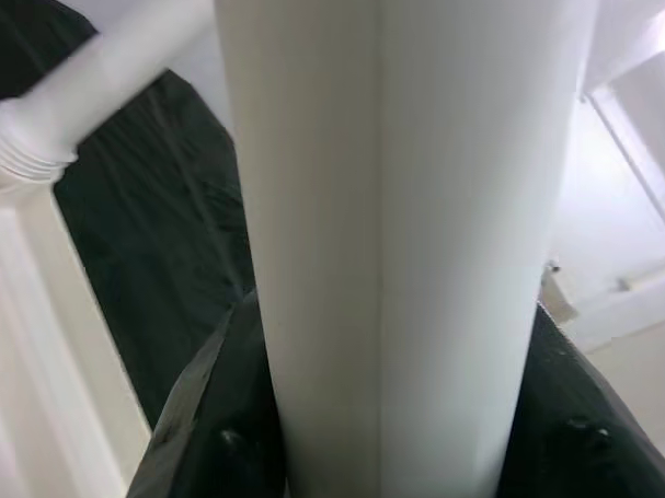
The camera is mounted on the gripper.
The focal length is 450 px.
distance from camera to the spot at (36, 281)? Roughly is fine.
26 cm
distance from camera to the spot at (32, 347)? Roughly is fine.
25 cm
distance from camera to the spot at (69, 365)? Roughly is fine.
25 cm
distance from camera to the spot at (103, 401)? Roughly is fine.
26 cm
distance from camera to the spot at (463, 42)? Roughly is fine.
5 cm
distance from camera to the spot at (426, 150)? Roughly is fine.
5 cm
